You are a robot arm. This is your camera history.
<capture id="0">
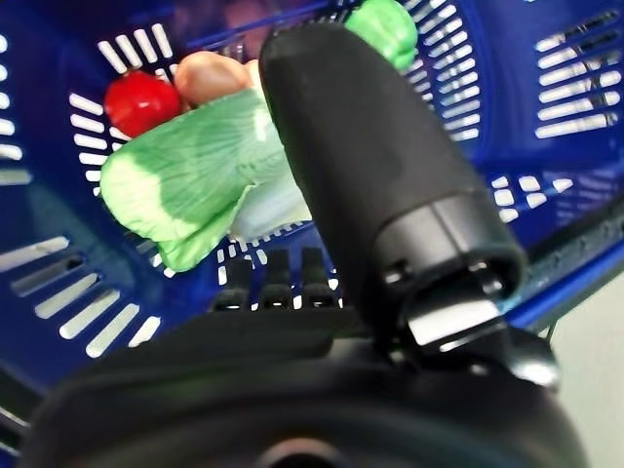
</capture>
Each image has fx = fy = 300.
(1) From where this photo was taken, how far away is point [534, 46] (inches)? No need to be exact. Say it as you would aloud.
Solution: Ten inches
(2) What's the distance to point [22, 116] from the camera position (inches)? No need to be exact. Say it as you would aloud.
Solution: Seven inches
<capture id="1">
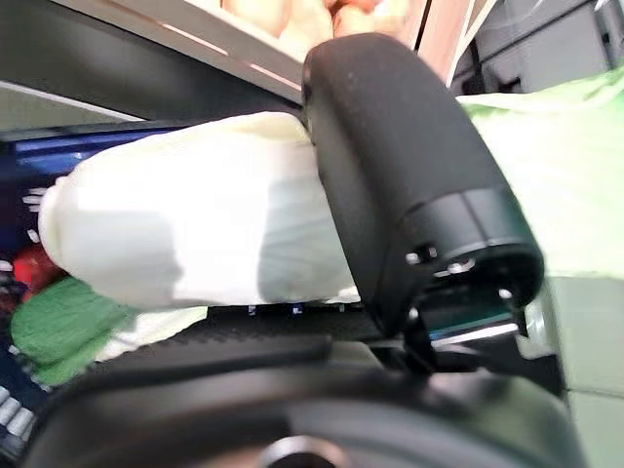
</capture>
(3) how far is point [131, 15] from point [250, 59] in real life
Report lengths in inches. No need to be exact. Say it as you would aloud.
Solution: Four inches
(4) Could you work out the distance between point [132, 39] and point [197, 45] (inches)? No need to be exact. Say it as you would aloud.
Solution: Two inches
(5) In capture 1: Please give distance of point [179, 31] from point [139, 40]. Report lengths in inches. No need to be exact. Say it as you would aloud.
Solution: Two inches
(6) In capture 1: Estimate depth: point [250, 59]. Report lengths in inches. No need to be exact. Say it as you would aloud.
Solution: Eleven inches
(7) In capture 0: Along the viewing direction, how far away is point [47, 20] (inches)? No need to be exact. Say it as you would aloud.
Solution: Eight inches
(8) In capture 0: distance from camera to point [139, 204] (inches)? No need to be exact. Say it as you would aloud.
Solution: Nine inches
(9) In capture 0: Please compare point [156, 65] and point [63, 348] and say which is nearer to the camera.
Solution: Point [63, 348]
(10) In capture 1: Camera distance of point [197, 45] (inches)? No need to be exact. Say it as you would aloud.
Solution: Eleven inches
